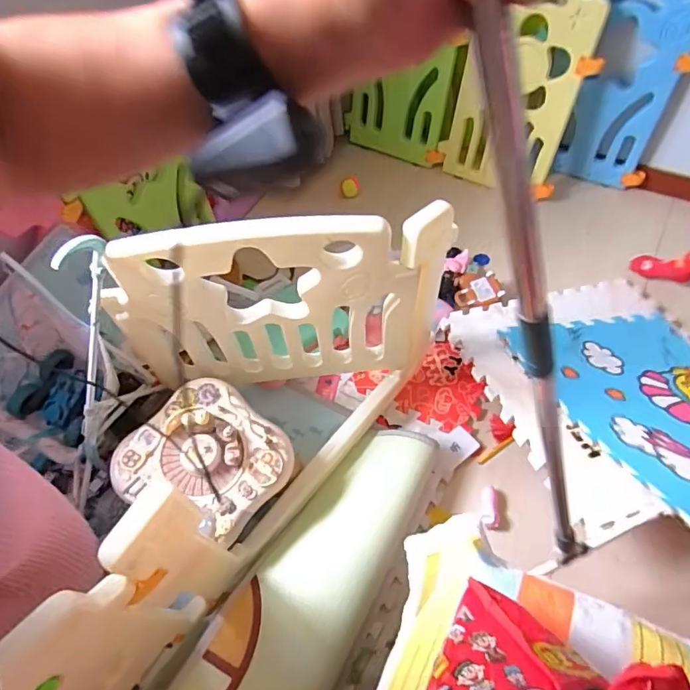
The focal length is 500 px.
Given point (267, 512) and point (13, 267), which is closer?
point (13, 267)

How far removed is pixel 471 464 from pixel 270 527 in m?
0.49

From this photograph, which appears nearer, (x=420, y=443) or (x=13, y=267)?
(x=13, y=267)

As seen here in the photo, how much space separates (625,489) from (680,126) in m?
1.14

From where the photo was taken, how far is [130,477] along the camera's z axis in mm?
953

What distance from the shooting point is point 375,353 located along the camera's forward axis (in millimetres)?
1124

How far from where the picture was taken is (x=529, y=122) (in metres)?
1.53

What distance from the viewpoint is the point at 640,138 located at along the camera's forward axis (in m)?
1.53

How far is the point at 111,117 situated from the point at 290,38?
0.11 metres

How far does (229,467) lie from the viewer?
38.29 inches

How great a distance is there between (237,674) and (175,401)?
1.671ft

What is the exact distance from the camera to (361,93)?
1744 mm

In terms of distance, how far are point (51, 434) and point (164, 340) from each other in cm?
30.4

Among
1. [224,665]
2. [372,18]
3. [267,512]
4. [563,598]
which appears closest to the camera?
[372,18]

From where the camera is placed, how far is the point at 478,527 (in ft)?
2.11

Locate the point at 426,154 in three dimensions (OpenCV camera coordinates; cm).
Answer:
(29.1, -67.6, 178.2)

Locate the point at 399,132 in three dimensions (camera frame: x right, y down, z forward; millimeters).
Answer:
(194, -763, 1799)

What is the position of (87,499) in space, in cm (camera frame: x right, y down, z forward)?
(-58.5, 35.1, 114.0)

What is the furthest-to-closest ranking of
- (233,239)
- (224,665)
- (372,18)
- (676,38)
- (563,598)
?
(676,38), (224,665), (233,239), (563,598), (372,18)

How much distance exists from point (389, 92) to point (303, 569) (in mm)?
1509

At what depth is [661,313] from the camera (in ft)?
4.35

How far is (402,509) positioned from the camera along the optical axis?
1.04m

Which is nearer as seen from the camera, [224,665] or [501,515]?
[224,665]
